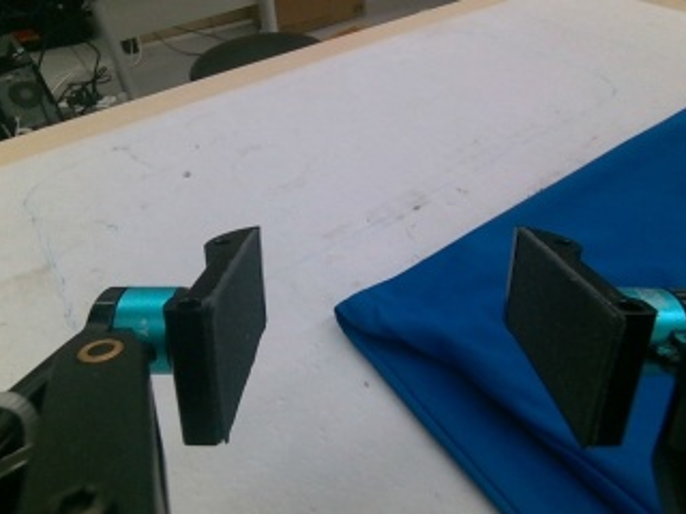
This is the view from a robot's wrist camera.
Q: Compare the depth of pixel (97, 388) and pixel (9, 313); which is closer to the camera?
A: pixel (97, 388)
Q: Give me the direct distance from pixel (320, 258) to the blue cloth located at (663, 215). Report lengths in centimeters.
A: 18.9cm
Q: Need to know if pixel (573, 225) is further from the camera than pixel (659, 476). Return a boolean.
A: true
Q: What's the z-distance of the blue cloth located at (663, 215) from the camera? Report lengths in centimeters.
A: 25.2cm
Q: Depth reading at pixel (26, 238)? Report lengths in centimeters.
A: 26.5cm
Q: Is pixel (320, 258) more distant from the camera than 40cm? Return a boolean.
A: false
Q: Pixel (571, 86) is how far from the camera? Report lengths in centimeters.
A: 36.9cm
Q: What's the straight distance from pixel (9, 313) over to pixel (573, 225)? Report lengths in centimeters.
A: 29.1cm
